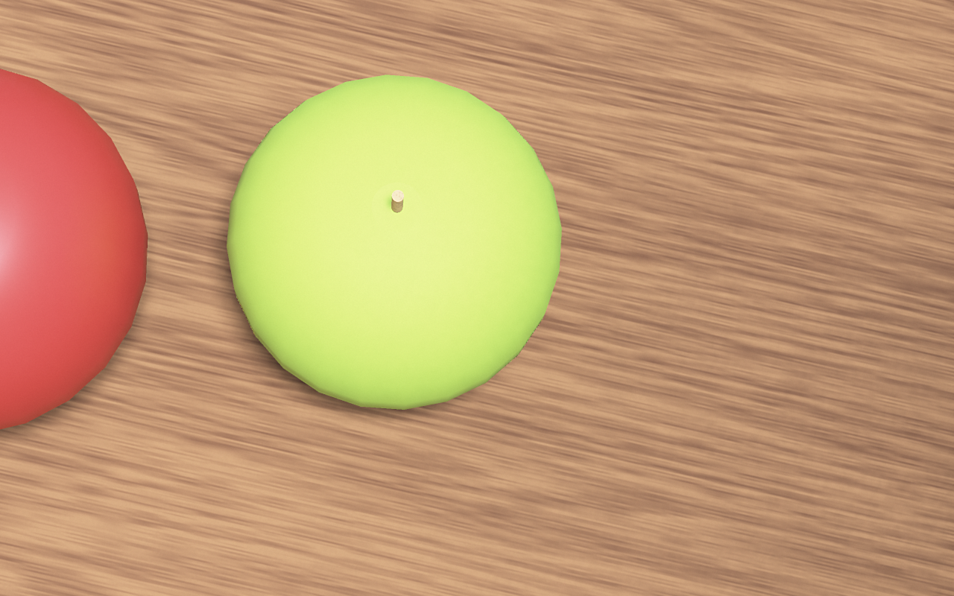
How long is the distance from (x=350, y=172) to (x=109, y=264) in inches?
2.17

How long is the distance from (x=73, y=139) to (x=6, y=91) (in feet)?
0.06

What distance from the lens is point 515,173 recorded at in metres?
0.50

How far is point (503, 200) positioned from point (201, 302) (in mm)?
93

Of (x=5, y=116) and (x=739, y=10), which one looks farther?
(x=739, y=10)

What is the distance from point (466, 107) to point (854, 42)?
0.12m

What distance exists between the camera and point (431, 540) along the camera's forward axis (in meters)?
0.55

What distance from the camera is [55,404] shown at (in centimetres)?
51.2

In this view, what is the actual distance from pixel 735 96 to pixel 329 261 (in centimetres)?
13.0

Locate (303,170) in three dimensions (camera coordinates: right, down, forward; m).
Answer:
(-0.037, -0.027, 0.496)

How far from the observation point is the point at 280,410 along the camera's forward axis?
550 millimetres

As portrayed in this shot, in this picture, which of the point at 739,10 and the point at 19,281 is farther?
the point at 739,10

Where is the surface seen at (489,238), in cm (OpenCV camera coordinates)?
(0.3, -1.3, 49.5)

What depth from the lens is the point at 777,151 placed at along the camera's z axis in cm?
56.8

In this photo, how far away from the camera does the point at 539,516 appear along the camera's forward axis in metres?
0.55

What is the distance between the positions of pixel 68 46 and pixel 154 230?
50 millimetres

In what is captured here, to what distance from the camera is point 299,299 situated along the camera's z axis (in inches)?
19.51

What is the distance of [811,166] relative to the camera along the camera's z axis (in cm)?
56.8

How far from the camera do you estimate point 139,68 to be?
0.56 meters

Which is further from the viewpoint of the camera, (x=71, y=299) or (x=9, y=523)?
(x=9, y=523)

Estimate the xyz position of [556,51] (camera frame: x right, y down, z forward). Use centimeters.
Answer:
(1.9, -6.0, 57.0)
